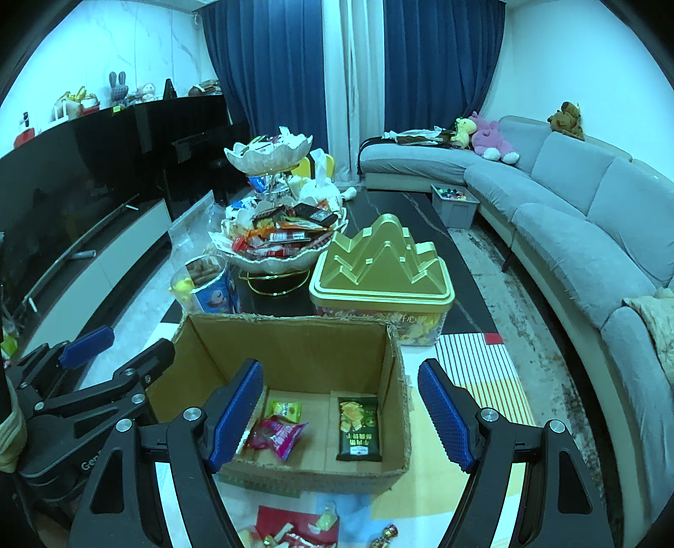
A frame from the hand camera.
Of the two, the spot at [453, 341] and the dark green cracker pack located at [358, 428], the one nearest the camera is the dark green cracker pack located at [358, 428].
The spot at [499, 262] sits 1.237 m from the camera.
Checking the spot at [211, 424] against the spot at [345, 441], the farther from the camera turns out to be the spot at [345, 441].
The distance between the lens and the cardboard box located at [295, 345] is 0.274 m.
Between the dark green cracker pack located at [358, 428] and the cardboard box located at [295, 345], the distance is 0.126 m.
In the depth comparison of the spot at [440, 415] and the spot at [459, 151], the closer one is the spot at [440, 415].
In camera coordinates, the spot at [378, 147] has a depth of 1.686 m.
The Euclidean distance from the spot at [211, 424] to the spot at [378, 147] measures 1.978 m.
